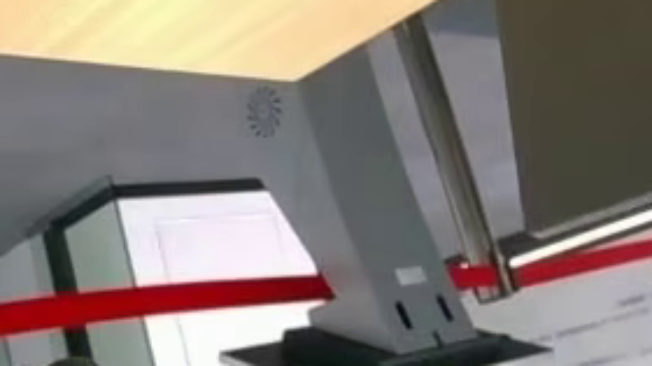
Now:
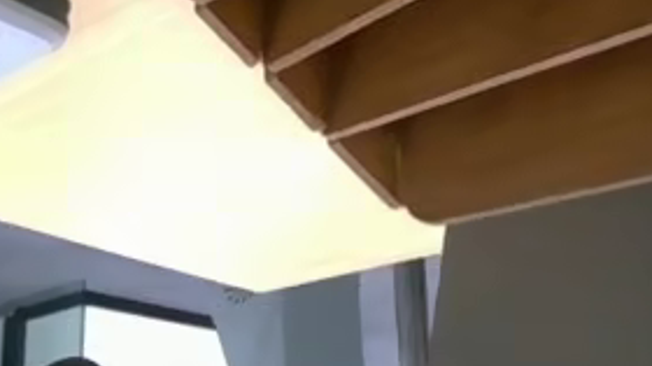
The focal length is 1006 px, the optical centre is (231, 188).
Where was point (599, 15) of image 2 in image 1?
out of view
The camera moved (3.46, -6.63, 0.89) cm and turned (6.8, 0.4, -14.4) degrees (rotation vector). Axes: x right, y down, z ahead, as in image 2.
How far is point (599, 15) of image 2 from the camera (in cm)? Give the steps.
Same point in image 1: out of view, so can't triangulate
Depth by eye ≈ 21.5 cm
